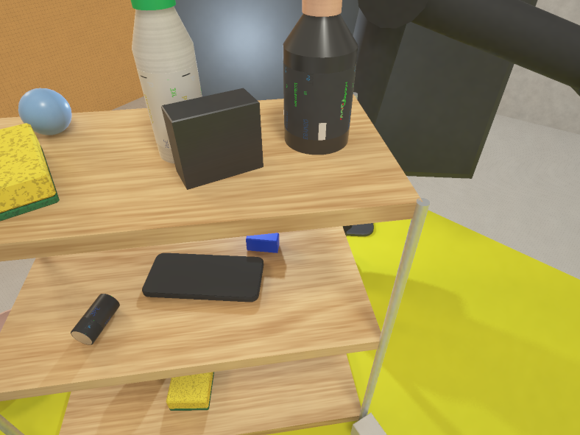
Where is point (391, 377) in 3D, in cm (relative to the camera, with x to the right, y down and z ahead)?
(15.8, 25.0, 60.4)

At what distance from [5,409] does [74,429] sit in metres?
0.128

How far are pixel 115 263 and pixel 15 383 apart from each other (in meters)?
0.168

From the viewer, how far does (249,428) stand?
534mm

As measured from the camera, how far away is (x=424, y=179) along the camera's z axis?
2.449m

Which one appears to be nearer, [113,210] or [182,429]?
[113,210]

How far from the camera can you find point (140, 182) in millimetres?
314

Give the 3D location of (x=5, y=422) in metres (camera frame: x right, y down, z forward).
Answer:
(-0.307, 0.222, 0.418)

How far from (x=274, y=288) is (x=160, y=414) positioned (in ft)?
0.867

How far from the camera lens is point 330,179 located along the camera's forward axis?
1.036 feet

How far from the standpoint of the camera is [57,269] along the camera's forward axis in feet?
1.643

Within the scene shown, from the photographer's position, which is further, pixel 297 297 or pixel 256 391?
pixel 256 391

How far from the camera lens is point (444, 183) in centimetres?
241.8

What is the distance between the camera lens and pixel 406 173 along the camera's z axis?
820mm

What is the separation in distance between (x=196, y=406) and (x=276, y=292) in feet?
0.726

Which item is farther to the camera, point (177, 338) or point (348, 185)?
point (177, 338)

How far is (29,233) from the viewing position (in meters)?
0.270
